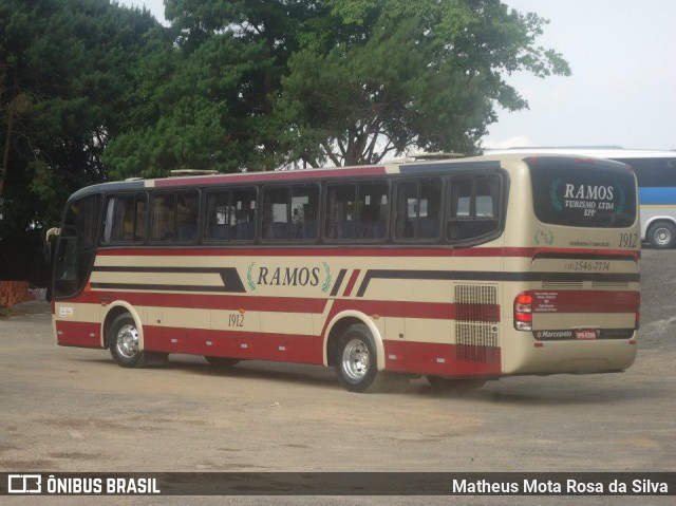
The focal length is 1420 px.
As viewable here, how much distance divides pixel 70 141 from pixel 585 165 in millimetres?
35670

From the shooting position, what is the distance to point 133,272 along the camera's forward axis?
2344 centimetres

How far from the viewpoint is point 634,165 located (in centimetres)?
4428

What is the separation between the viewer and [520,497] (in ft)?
33.3

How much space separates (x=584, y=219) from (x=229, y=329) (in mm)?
6180

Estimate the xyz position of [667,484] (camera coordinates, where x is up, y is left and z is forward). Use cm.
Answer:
(-176, -251, 1081)

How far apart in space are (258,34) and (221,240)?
30.4 m

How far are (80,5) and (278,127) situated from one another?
1200 centimetres

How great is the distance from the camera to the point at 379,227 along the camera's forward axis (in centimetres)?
1933

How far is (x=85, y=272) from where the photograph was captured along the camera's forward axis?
24406mm

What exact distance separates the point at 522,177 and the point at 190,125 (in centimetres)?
2901

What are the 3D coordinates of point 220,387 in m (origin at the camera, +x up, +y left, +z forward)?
(-1.89, 1.66, 20.02)

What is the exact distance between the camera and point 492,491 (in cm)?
1028

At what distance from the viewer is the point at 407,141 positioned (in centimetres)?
4681

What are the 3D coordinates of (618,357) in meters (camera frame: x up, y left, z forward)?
(-1.37, -3.66, 18.53)

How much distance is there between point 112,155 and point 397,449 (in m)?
35.2

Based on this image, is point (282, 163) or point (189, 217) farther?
point (282, 163)

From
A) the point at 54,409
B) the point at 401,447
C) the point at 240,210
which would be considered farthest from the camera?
the point at 240,210

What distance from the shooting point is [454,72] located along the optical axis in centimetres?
4659

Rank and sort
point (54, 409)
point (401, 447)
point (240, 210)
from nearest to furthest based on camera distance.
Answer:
point (401, 447) < point (54, 409) < point (240, 210)

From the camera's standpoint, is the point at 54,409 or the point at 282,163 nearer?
the point at 54,409

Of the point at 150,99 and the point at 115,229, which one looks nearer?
the point at 115,229

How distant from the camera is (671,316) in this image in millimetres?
31516
